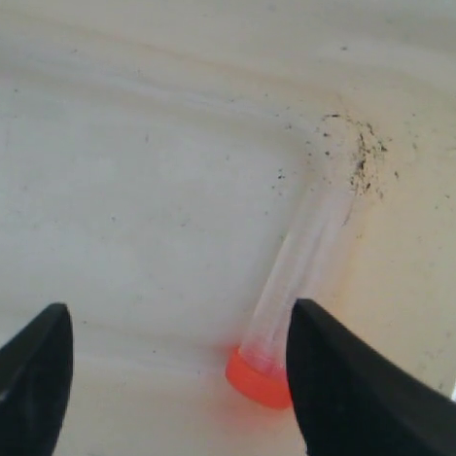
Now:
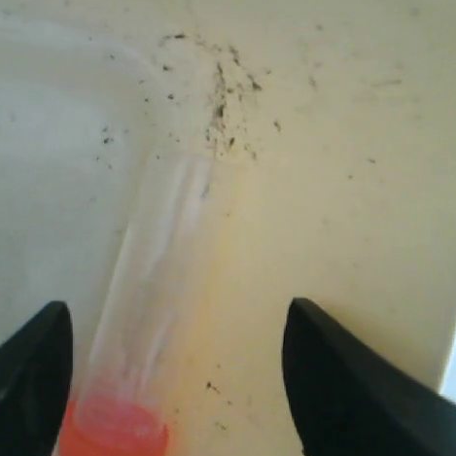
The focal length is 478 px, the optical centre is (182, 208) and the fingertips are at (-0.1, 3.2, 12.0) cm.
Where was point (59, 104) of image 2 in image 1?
[253, 152]
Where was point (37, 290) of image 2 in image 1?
[226, 265]
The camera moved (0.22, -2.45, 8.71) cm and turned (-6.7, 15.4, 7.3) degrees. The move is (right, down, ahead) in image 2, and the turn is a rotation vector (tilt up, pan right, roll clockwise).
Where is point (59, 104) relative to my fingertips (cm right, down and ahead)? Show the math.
Same point in image 1: (253, 152)
Lens distortion: small
With the camera's turn undone = (253, 152) rotated by (6.7, -15.4, -7.3) degrees = (113, 94)
Parallax in x = 113 - 59 = 54 px
Pixels from centre = 113 - 182 = -69 px
Depth = (focal length × move right - pixels from centre × move ahead) / parallax = (478 × 0.22 - (-69) × 8.71) / 54 = (105.16 - (-600.99)) / 54 = 706.15 / 54 = 13.1 cm
Right of the camera = (x - centre x) × depth / focal length = (59 - 182) × 13.1 / 478 = -3.4 cm
Down from the camera = (y - centre y) × depth / focal length = (104 - 208) × 13.1 / 478 = -2.9 cm
Offset = (right, down, depth) - fingertips = (-3.4, -2.9, 13.1) - (-0.1, 3.2, 12.0) = (-3.3, -6.1, 1.1) cm
Would closing now pinch that exact spot? no
